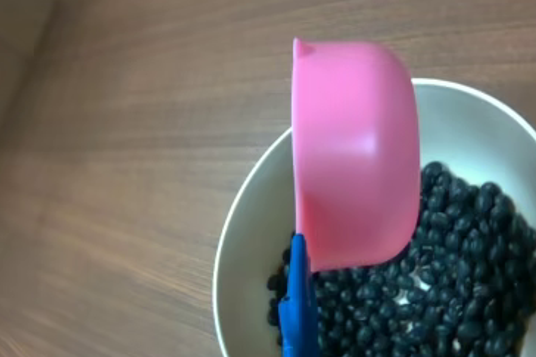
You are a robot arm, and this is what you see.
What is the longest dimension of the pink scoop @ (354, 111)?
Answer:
Around 64 mm.
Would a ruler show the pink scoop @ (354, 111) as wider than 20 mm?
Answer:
Yes.
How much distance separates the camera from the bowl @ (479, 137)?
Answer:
Around 220 mm.
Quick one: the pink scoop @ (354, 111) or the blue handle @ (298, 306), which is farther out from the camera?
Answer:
The pink scoop.
